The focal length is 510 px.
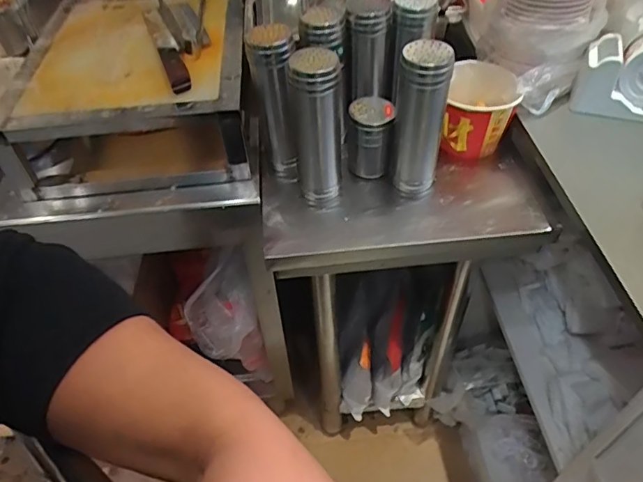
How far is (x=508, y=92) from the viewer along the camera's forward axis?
0.709m

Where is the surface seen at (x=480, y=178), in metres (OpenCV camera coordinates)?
(0.241, -0.094, 0.773)

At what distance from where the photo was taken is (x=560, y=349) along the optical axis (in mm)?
858

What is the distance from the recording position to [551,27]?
2.289 ft

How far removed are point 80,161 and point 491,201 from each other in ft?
2.081

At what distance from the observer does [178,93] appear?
686mm

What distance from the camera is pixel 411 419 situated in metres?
1.269

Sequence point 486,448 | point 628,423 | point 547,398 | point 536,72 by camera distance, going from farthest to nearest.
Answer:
point 486,448
point 547,398
point 536,72
point 628,423

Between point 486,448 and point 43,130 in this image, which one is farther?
point 486,448

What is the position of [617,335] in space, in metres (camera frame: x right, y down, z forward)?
(0.464, 0.148, 0.800)

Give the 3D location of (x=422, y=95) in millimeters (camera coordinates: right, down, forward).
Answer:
(122, -176, 619)

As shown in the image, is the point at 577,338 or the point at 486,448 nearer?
the point at 577,338

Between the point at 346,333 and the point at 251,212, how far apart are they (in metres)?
0.445

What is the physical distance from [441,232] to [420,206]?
0.217 feet

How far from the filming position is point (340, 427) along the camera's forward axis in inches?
49.04

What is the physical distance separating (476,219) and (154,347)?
0.550 m

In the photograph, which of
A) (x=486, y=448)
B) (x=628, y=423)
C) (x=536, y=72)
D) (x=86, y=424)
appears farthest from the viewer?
(x=486, y=448)

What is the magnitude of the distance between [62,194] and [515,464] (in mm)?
1032

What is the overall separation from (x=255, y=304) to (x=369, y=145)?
377mm

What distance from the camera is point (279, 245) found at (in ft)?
2.417

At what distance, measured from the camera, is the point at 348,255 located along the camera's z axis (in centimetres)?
67.9

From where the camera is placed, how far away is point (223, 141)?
2.359ft

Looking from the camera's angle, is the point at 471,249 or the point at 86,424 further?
the point at 471,249
